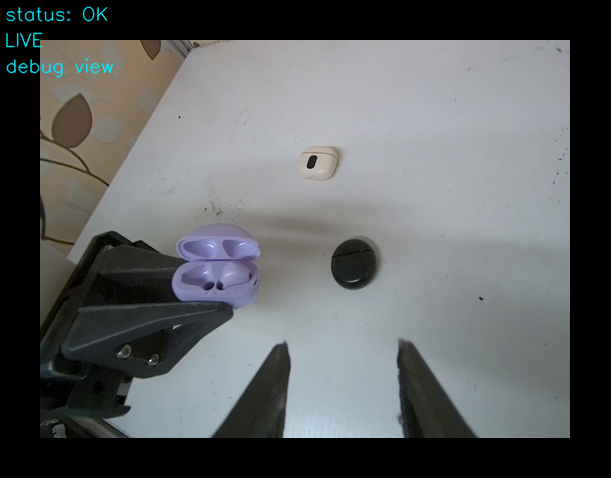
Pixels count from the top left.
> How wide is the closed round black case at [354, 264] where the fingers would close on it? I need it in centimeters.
4.9 centimetres
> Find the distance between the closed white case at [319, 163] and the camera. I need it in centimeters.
34.4 centimetres
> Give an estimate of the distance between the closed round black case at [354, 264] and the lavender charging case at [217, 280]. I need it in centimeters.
14.3 centimetres
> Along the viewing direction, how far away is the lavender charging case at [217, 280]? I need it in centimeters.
15.8 centimetres
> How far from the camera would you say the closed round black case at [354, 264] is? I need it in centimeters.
27.1 centimetres
